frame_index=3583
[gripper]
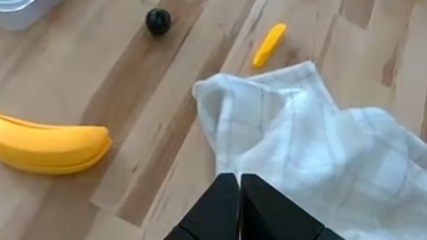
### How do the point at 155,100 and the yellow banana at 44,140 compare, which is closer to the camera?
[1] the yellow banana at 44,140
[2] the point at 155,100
[1]

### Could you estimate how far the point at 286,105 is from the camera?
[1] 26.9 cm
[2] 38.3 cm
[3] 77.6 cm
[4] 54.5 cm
[2]

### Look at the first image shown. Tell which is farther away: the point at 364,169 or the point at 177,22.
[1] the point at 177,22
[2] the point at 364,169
[1]

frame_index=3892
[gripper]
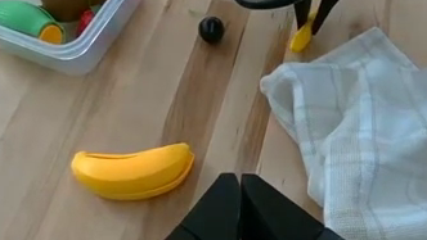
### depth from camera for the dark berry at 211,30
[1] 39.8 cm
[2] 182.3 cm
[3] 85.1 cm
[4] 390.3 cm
[1]

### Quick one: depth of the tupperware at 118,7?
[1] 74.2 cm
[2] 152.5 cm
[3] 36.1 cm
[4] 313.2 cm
[3]

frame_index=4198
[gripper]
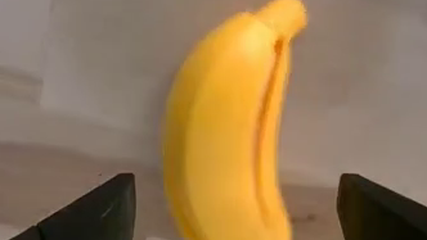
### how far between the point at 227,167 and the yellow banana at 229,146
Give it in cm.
0.7 cm.

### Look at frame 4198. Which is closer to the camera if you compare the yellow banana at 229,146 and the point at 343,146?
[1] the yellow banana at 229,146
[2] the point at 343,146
[1]

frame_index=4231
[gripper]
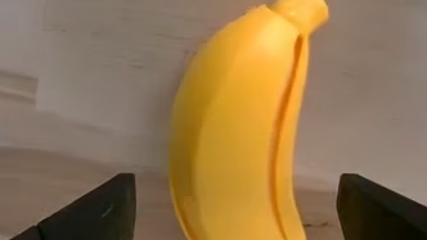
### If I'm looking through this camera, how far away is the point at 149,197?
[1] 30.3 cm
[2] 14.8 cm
[2]

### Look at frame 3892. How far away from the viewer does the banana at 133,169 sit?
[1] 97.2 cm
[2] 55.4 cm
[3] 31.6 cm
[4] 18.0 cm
[3]

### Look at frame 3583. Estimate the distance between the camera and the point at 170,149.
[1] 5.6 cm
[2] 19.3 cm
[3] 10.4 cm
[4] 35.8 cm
[4]

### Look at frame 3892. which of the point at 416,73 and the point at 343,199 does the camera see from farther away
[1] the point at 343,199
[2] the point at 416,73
[2]

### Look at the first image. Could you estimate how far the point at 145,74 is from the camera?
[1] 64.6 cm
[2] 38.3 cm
[2]

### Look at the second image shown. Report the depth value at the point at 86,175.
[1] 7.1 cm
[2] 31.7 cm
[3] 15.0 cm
[2]

